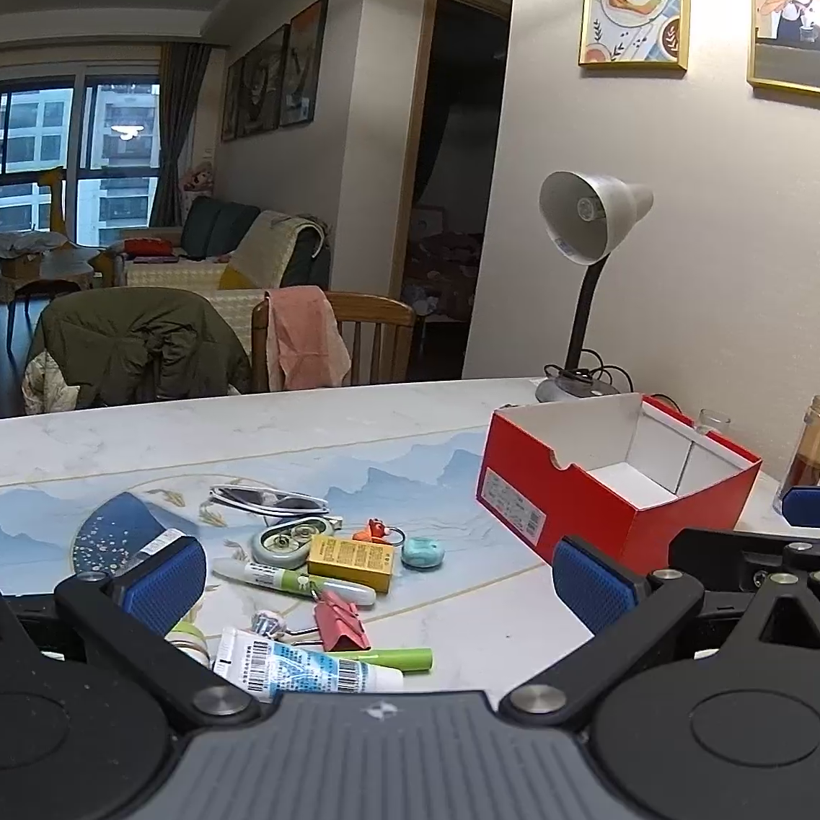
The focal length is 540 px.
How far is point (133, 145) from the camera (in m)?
4.151
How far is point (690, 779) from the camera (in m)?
0.040
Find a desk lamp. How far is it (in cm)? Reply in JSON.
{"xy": [588, 213], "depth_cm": 72.4}
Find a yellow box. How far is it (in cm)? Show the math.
Position in the image: (355, 561)
Edge pixels: (310, 553), (391, 570)
Span in the image = √((391 − 310)² + (570 − 553)²) = 83 px
Physical span ≈ 7.1 cm
Distance from the camera = focal length × physical span ÷ span in the image = 540 × 7.1 ÷ 83 = 46.2 cm
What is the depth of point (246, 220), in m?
3.076
